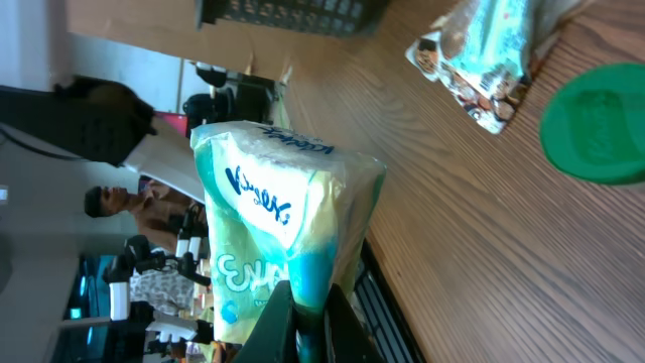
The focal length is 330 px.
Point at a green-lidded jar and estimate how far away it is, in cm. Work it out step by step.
Location: (595, 120)
Edge pixels: (592, 69), (592, 182)
Apparent size = 182 − 69 = 113 px
Actual size ≈ 6.4 cm
Distance from the camera = focal length × actual size / apparent size = 330 × 6.4 / 113 = 18.7 cm
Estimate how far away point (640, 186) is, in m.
0.223
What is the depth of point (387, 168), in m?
0.488
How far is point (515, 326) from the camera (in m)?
0.291
